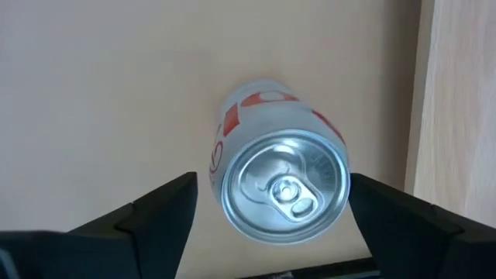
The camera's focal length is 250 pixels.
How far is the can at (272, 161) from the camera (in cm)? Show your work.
True size ~ 6.0 cm
Endpoints: (213, 149), (349, 178)
Size in pixels = sqrt((349 - 213)**2 + (178 - 149)**2) = 139 px
Depth = focal length * true size / size in pixels = 250 * 6.0 / 139 = 10.8 cm
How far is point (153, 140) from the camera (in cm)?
20.8
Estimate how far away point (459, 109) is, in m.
0.175
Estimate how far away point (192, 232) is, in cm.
23.9
